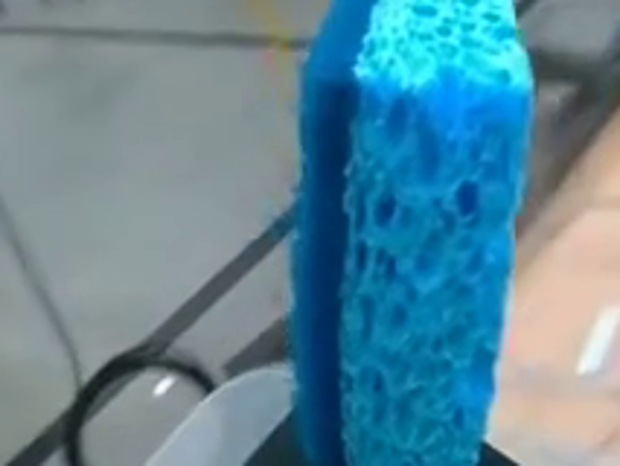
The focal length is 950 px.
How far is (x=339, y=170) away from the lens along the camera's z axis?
71mm

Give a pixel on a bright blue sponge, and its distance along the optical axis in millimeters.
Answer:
[420,190], 69 millimeters

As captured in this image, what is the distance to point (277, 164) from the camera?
8.371ft

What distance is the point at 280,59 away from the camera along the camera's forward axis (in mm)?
3205

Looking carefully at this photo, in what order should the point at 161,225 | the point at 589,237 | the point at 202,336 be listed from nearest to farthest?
the point at 589,237, the point at 202,336, the point at 161,225

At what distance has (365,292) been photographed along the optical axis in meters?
0.07

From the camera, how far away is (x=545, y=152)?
20.74 inches

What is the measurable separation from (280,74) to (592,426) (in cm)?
278.3

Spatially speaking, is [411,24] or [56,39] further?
[56,39]

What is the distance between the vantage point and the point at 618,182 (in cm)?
50.8

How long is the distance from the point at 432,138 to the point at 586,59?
0.53 metres

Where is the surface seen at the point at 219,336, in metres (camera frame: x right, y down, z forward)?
(-0.190, 0.215, 1.954)

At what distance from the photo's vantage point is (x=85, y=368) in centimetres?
195.9

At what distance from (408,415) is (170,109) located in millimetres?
3052

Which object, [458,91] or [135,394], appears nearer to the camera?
[458,91]

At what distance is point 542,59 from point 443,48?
0.53 m

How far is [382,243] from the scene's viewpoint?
7.1cm

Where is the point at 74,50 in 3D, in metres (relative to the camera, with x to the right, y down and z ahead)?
(-0.957, -0.735, 3.792)
